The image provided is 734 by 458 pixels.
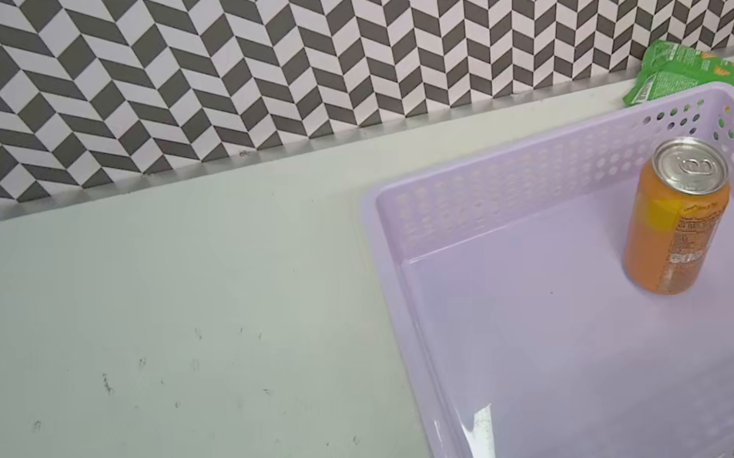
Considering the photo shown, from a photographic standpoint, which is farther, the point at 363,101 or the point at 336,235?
the point at 363,101

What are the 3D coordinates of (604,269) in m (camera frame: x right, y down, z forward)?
(0.199, 0.034, 0.409)

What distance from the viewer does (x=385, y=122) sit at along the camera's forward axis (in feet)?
1.89

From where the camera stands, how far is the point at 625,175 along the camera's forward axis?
1.490 ft

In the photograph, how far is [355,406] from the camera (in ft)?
1.30

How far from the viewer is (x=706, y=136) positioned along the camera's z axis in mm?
433

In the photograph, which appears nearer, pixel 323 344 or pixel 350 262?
pixel 323 344

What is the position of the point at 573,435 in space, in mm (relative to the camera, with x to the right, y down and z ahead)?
(141, 136, 343)

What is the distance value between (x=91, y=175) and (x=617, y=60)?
54.2 cm

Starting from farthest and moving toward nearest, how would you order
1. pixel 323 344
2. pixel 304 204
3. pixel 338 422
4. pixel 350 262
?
1. pixel 304 204
2. pixel 350 262
3. pixel 323 344
4. pixel 338 422

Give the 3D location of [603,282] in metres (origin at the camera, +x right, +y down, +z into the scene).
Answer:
(0.195, 0.044, 0.402)

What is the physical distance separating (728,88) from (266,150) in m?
0.46

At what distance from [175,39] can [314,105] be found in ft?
0.40

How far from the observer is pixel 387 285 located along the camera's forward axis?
348 mm

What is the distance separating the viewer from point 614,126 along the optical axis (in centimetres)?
40.8

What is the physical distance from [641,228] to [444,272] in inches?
6.59

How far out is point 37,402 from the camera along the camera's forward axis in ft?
1.51

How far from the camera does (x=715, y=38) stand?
53.6 centimetres

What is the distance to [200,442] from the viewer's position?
41.1cm

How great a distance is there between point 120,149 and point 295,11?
204 mm

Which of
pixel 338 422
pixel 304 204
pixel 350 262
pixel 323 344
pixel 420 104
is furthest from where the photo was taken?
pixel 420 104

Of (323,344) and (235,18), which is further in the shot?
(235,18)

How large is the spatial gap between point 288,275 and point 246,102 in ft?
0.55
